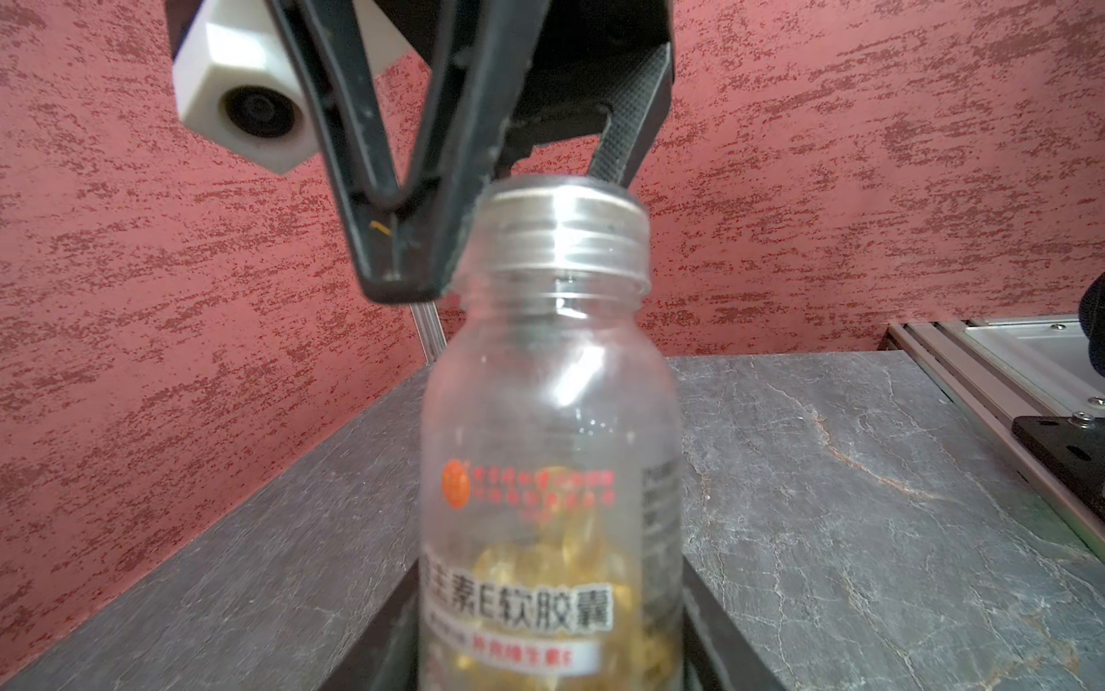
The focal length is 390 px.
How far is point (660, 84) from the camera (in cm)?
10.2
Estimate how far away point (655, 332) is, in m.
0.623
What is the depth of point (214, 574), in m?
0.354
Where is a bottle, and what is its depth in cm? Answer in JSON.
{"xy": [550, 567], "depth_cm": 5.5}
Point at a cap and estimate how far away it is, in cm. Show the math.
Location: (550, 221)
Endpoints: (552, 269), (555, 176)
Size in pixels = sqrt((555 - 552)^2 + (269 - 176)^2) = 93 px
True size ≈ 1.4 cm
Depth = focal length * true size / size in pixels = 390 * 1.4 / 93 = 5.9 cm
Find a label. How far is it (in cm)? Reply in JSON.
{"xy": [531, 656], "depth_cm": 5.4}
